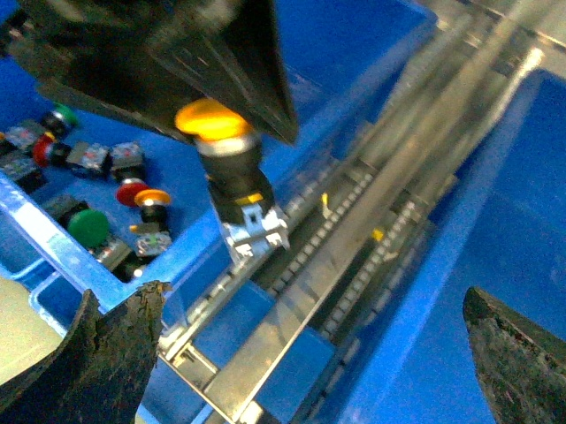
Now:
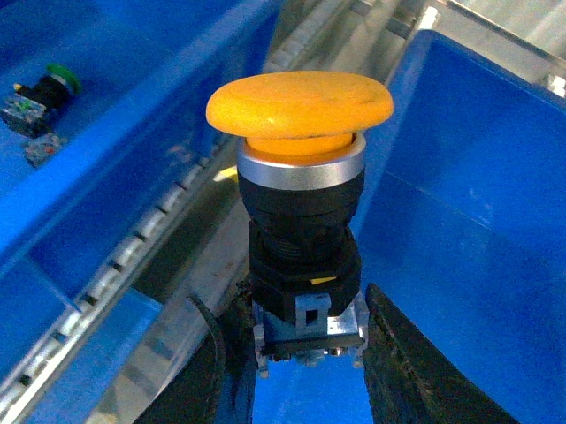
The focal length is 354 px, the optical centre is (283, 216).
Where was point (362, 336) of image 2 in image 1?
moved
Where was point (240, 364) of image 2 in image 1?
on the gripper
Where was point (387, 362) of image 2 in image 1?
on the gripper
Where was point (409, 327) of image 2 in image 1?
on the gripper
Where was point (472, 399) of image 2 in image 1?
on the gripper
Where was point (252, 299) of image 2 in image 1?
on the gripper
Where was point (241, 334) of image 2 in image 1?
on the gripper
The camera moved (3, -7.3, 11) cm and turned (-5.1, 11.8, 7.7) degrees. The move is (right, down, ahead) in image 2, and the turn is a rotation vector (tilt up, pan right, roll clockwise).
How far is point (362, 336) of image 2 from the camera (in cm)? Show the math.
In image 1: it moved, so can't triangulate
Depth ≈ 8.8 cm
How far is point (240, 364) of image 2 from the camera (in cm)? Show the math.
In image 1: it moves with the camera, so can't triangulate
Depth ≈ 7.3 cm
